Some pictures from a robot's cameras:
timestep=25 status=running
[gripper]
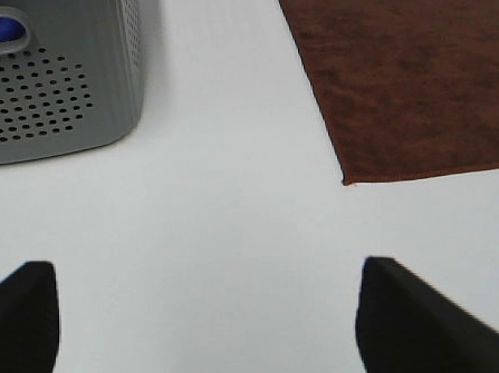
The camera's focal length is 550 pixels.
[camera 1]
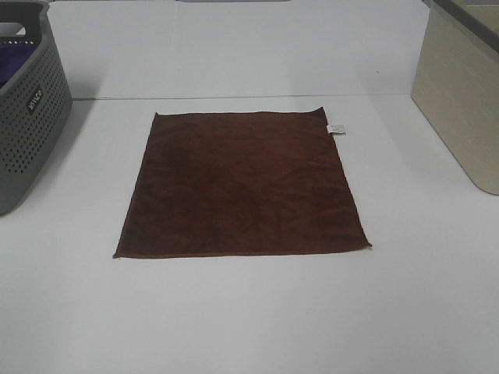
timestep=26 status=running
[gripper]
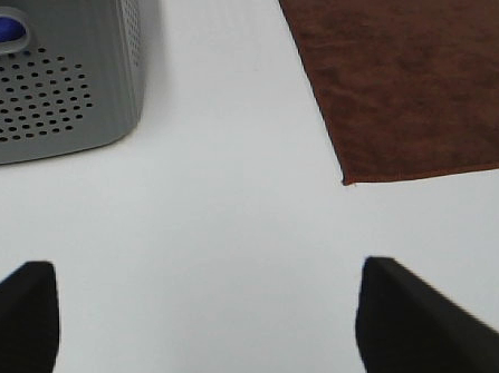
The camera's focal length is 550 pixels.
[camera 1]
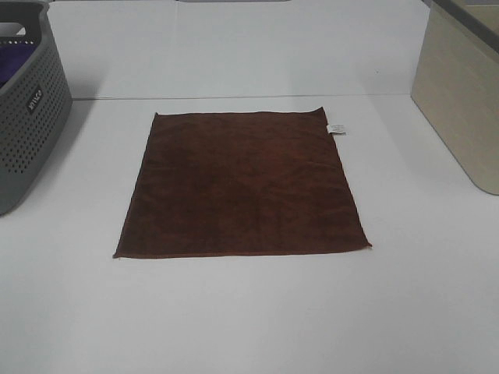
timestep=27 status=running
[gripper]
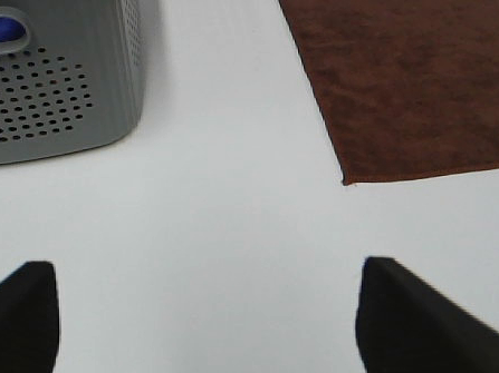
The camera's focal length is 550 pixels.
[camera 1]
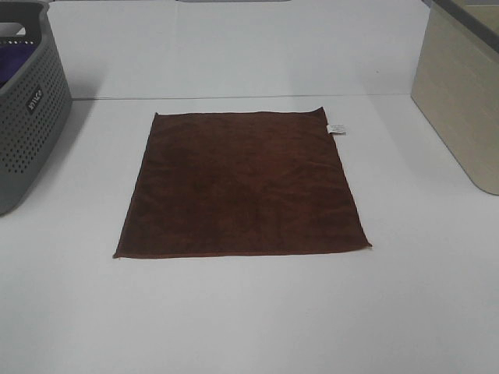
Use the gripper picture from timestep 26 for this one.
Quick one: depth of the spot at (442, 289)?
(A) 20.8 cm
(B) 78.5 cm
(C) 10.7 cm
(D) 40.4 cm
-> (D) 40.4 cm
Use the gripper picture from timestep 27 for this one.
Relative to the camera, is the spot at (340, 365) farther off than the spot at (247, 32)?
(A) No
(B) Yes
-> (A) No
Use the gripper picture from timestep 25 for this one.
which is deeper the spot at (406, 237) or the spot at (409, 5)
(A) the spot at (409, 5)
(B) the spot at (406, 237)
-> (A) the spot at (409, 5)
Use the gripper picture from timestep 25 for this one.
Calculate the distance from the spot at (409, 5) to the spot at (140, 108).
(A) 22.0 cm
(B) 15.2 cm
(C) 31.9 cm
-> (C) 31.9 cm
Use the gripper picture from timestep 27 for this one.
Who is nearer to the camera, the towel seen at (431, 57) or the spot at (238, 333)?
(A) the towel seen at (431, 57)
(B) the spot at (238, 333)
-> (B) the spot at (238, 333)
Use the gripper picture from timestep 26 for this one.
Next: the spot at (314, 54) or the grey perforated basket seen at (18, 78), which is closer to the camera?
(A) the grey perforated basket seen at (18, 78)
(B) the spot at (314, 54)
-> (A) the grey perforated basket seen at (18, 78)
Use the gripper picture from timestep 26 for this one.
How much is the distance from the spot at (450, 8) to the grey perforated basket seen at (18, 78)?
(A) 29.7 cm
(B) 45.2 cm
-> (B) 45.2 cm
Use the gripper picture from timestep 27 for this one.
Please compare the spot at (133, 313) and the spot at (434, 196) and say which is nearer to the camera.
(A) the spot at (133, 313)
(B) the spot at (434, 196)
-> (A) the spot at (133, 313)
